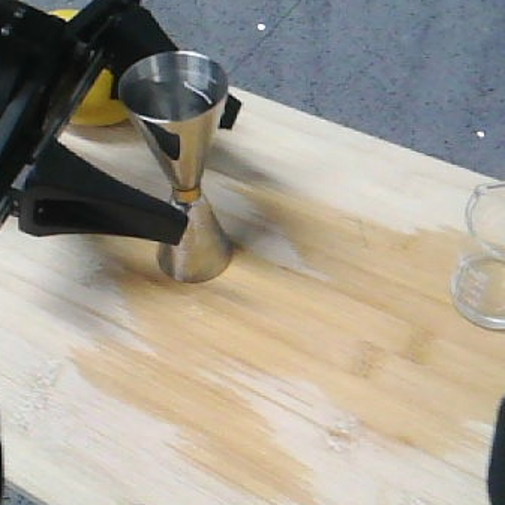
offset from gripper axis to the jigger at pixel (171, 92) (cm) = left: 3.5 / up: 2.0
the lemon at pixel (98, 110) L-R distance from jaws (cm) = left: 9.0
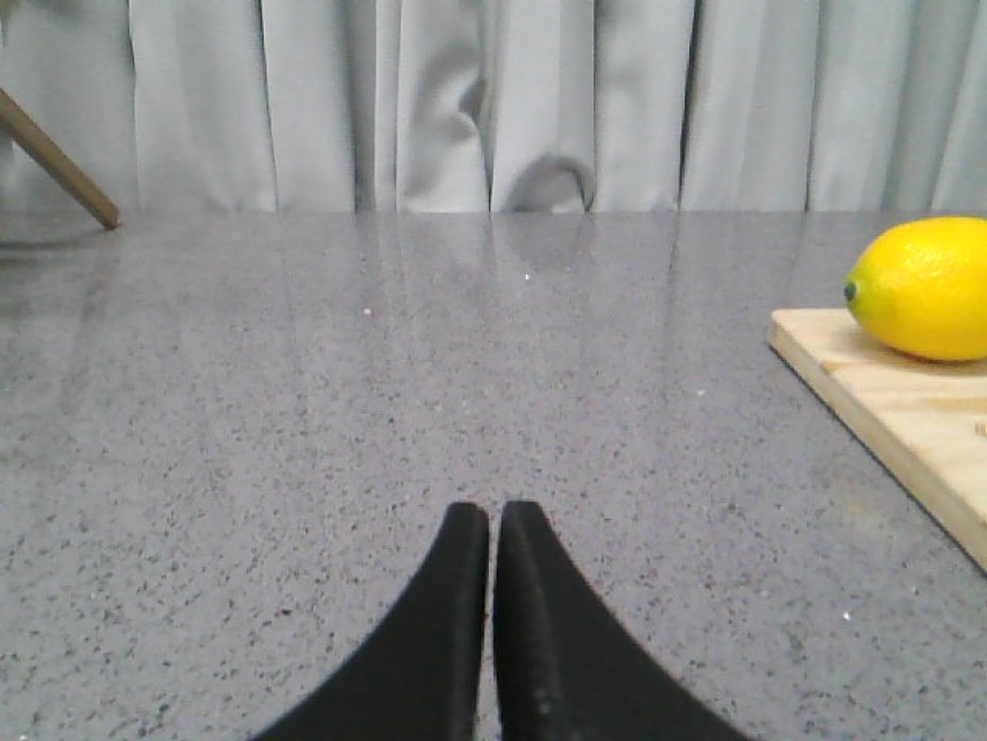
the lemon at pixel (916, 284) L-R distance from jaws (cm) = right: 18.4
